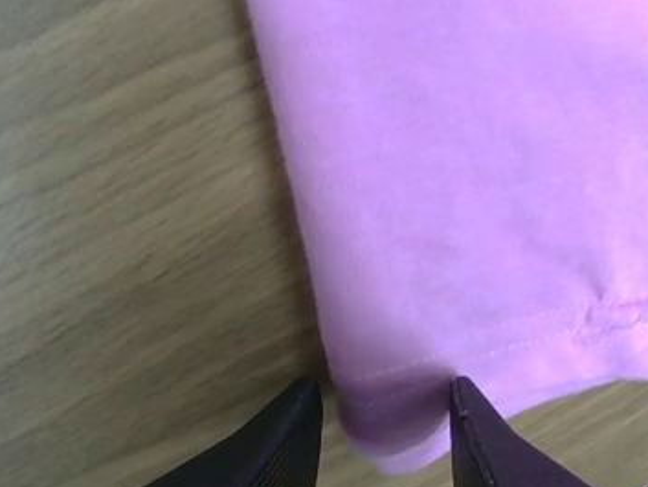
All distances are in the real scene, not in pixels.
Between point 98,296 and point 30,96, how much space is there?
35 millimetres

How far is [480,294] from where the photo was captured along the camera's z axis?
0.142 m

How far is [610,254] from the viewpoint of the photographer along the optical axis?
14.4cm

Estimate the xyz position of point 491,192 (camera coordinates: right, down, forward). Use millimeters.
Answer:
(31, -10, 133)

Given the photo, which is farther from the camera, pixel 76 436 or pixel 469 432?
pixel 76 436

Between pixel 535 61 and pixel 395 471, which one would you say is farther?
pixel 395 471

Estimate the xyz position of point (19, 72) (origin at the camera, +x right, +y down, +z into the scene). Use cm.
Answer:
(-4.3, -2.4, 11.0)

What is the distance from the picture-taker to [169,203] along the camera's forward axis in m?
0.124

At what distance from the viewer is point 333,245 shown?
0.128 m

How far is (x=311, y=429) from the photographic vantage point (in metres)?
0.132

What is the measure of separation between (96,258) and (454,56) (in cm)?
6.9

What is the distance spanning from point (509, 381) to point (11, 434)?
100mm

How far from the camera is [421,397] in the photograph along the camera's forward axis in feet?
0.487

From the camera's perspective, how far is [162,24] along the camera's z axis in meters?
0.111

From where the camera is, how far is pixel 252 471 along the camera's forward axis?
0.093 m

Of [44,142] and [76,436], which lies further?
[76,436]

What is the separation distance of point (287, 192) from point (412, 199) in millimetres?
22

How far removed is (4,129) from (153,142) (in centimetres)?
2.1

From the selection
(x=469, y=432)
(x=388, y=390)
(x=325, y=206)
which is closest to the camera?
(x=469, y=432)

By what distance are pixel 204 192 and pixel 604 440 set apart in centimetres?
12.7

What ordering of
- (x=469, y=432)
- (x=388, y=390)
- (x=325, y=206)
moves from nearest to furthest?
(x=469, y=432) < (x=325, y=206) < (x=388, y=390)

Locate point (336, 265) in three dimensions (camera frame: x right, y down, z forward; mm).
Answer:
(3, 4, 130)

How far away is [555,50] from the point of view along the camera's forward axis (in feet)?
0.402
